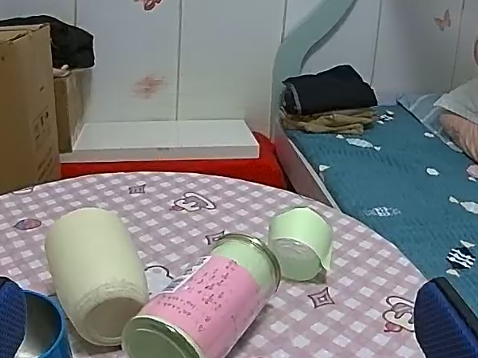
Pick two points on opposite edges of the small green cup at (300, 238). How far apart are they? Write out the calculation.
True size ~ 7.2 cm
Edges: (300, 206), (300, 281)
Size in the image = 281 - 206 = 75 px
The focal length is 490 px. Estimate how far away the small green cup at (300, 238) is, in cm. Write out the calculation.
Distance from the camera = focal length * true size / size in the image = 490 * 7.2 / 75 = 47.0 cm
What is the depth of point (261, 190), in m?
0.650
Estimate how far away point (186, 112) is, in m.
1.951
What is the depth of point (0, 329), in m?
0.098
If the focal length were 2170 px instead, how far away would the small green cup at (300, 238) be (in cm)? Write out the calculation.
Distance from the camera = focal length * true size / size in the image = 2170 * 7.2 / 75 = 208.3 cm
